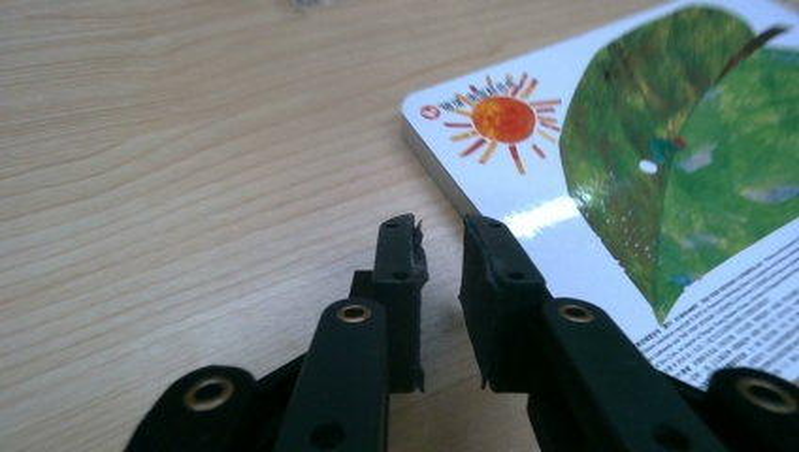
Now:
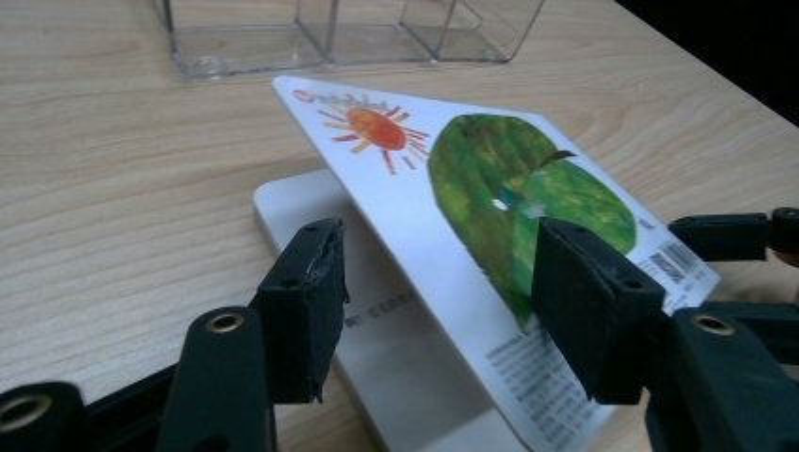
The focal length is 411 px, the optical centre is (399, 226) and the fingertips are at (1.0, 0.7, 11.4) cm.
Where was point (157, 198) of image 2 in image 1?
[289, 128]
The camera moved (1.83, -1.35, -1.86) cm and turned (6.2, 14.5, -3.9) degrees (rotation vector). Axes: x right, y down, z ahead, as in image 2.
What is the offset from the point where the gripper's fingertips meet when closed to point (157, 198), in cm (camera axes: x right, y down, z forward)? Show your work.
In image 1: (289, 128)
Lens distortion: small
With the camera's turn undone = (289, 128) rotated by (-6.2, -14.5, 3.9) degrees = (177, 155)
Parallax in y = 155 - 198 = -43 px
Pixels from centre = 155 - 226 = -71 px
Depth = (focal length × move down - pixels from centre × move ahead) / parallax = (411 × (-1.35) - (-71) × (-1.86)) / (-43) = (-554.85 - 132.06) / (-43) = -686.91 / (-43) = 16.0 cm
Right of the camera = (x - centre x) × depth / focal length = (157 - 399) × 16.0 / 411 = -9.4 cm
Down from the camera = (y - centre y) × depth / focal length = (198 - 226) × 16.0 / 411 = -1.1 cm
From the fingertips = (right, down, depth) - fingertips = (-9.4, -1.1, 16.0) - (1.0, 0.7, 11.4) = (-10.4, -1.8, 4.6) cm
Between the fingers? no
